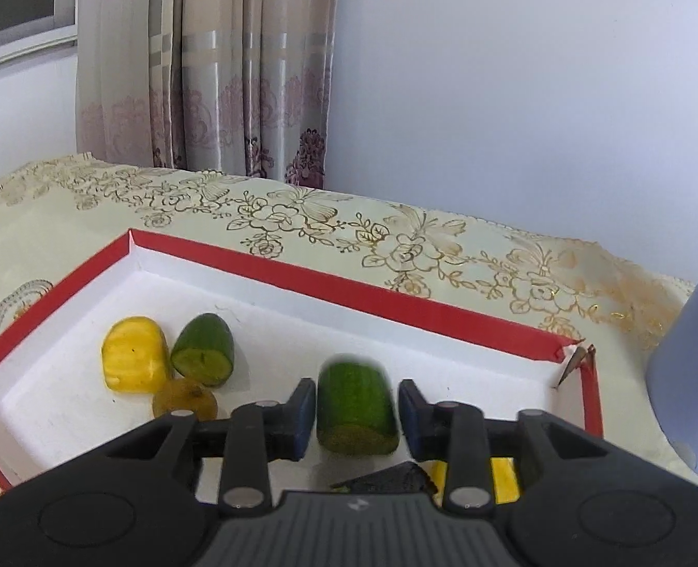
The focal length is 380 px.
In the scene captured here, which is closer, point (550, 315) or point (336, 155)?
point (550, 315)

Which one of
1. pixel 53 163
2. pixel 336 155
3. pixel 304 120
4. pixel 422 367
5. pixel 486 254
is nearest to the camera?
pixel 422 367

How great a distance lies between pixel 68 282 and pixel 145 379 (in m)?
0.102

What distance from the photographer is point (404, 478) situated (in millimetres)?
116

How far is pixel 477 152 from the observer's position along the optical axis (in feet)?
2.794

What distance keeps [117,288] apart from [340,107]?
3.156 feet

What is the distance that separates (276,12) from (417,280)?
2.608 feet

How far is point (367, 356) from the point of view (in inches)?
8.37

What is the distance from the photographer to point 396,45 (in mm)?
850

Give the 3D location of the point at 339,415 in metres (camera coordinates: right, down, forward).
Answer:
(-0.003, 0.042, 0.119)

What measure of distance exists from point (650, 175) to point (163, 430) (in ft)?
2.857

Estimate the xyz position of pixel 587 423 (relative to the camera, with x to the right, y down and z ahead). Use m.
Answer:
(0.116, 0.068, 0.153)

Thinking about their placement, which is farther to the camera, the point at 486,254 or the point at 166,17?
the point at 166,17

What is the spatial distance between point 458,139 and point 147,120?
70.3 centimetres

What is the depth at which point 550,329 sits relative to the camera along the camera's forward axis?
0.816 ft

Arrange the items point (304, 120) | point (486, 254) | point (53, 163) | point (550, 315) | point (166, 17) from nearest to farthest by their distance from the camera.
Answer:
point (550, 315) → point (486, 254) → point (53, 163) → point (166, 17) → point (304, 120)

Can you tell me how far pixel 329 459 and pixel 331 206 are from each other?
0.831ft

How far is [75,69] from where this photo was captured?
2.031 ft

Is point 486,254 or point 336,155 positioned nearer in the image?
point 486,254

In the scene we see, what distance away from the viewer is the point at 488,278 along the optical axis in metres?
0.295

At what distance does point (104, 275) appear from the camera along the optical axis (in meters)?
0.234

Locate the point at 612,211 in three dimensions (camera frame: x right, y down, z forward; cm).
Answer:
(57.0, -16.1, 68.5)

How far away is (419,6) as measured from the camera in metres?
0.756
